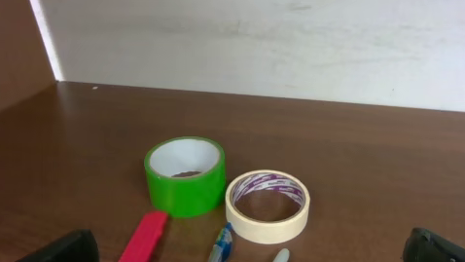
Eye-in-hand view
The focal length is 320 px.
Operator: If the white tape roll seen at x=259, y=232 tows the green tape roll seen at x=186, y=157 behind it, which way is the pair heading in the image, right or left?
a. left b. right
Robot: b
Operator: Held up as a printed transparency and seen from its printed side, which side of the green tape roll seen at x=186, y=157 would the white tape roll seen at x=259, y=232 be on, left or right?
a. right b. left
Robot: a
